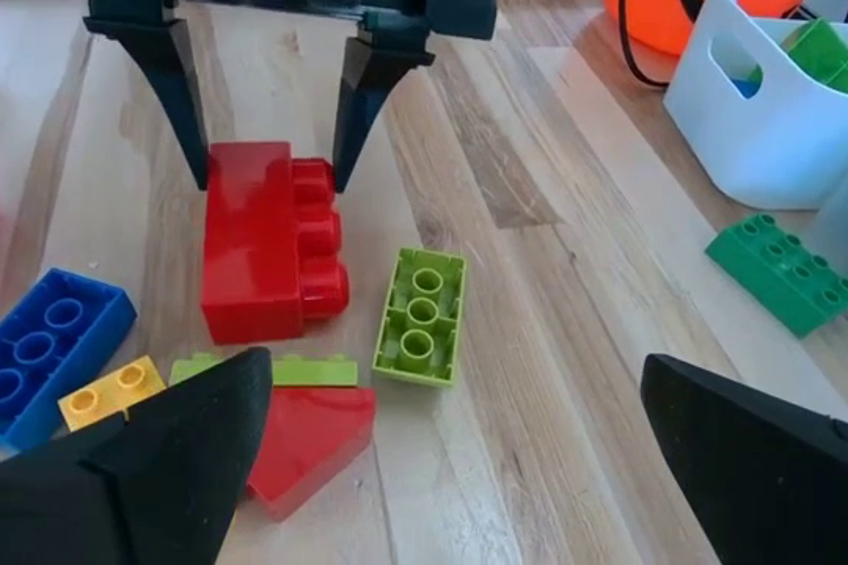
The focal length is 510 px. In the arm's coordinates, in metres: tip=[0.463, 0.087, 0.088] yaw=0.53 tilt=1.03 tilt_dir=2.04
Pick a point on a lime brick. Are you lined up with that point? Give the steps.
Lime brick: pixel (423, 316)
Going straight down, the gripper lands at: (414, 503)
Gap right in the image ~ 0.003 m
Gap up in the image ~ 0.072 m
Image right, in the arm's axes = (cos(yaw), sin(yaw)) = (cos(0.53), sin(0.53)) = (0.863, 0.506)
Image up, in the arm's axes = (-sin(yaw), cos(yaw)) = (-0.506, 0.863)
Move = gap right * image right + gap up * image up = 0.003 * (0.863, 0.506) + 0.072 * (-0.506, 0.863) = (-0.034, 0.064) m
Target = tip + move = (0.463, 0.087) + (-0.034, 0.064) = (0.429, 0.151) m
Distance to move = sqrt((-0.034)**2 + 0.064**2) = 0.072 m
Lined up (within 0.02 m)? 0.072 >= 0.02, so no
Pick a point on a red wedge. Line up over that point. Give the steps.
Red wedge: pixel (310, 440)
Going straight down, the gripper lands at: (414, 503)
Gap right in the image ~ -0.037 m
Gap up in the image ~ 0.010 m
Image right, in the arm's axes = (cos(yaw), sin(yaw)) = (cos(0.53), sin(0.53)) = (0.863, 0.506)
Image up, in the arm's axes = (-sin(yaw), cos(yaw)) = (-0.506, 0.863)
Move = gap right * image right + gap up * image up = -0.037 * (0.863, 0.506) + 0.010 * (-0.506, 0.863) = (-0.037, -0.010) m
Target = tip + move = (0.463, 0.087) + (-0.037, -0.010) = (0.426, 0.077) m
Distance to move = sqrt((-0.037)**2 + (-0.010)**2) = 0.038 m
Lined up before moving (within 0.02 m)? 0.038 >= 0.02, so no
